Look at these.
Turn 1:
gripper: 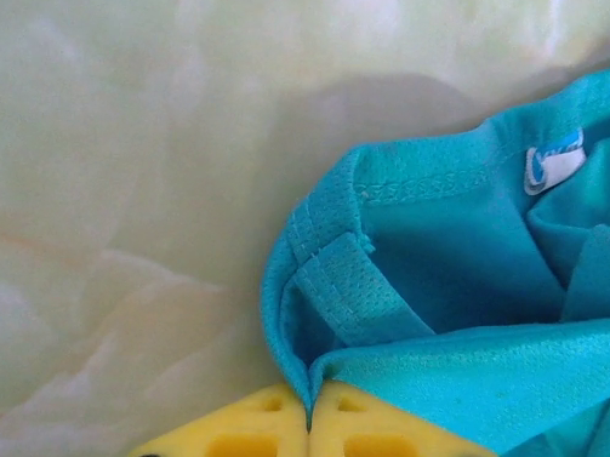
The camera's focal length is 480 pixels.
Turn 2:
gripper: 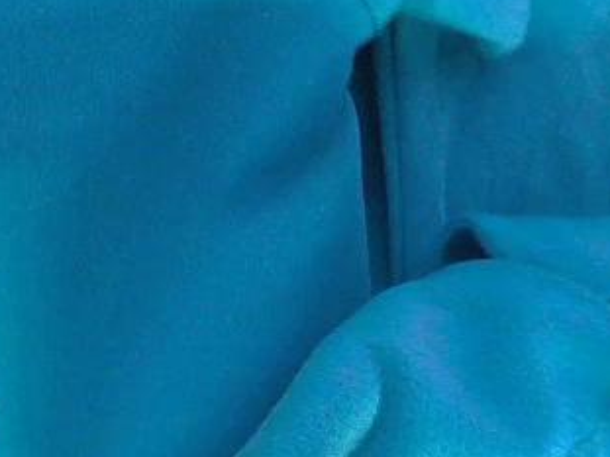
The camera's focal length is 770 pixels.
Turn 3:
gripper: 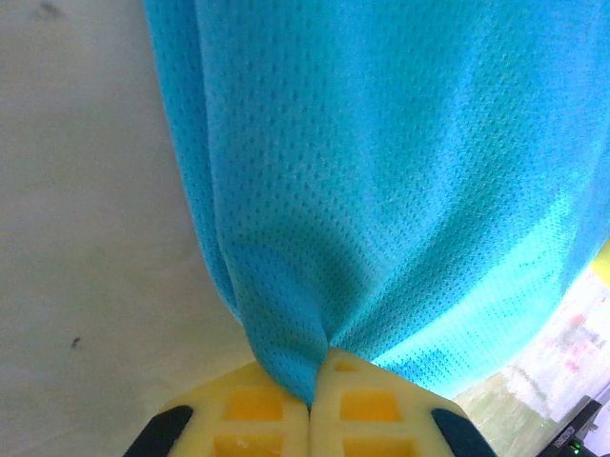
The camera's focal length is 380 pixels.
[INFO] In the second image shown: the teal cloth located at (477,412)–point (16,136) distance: 10 cm.
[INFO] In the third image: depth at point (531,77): 9 cm.
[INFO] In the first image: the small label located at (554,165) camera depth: 12 cm.
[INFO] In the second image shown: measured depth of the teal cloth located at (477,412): 10 cm.
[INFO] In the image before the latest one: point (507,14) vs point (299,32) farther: Point (507,14).
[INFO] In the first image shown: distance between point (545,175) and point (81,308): 11 cm.
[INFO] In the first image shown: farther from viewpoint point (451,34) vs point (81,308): Point (451,34).
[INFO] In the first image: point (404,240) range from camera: 11 cm.
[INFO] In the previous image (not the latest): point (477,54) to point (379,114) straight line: 3 cm.
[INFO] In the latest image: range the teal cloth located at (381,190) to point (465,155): 3 cm.
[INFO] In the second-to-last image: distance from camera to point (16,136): 15 cm.
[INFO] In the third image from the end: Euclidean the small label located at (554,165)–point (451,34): 4 cm.
